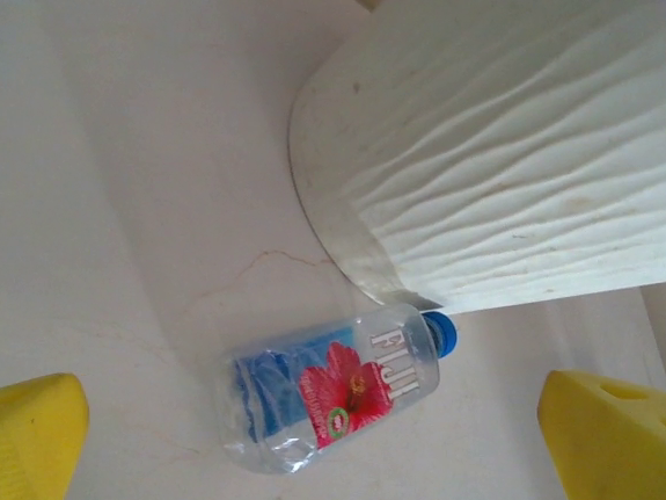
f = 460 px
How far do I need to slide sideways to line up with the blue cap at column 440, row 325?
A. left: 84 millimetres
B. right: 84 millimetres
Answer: B. right: 84 millimetres
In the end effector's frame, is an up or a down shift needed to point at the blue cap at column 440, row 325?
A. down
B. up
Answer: A. down
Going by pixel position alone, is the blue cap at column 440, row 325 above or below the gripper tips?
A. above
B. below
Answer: A. above
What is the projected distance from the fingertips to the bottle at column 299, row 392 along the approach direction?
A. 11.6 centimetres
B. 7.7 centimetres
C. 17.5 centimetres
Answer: B. 7.7 centimetres
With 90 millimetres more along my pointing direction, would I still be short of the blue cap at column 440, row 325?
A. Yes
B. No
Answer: A. Yes
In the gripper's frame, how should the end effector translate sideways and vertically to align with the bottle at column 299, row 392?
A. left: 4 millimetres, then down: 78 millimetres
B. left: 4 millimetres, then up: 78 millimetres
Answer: A. left: 4 millimetres, then down: 78 millimetres
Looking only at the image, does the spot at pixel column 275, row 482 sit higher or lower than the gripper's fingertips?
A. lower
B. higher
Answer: A. lower
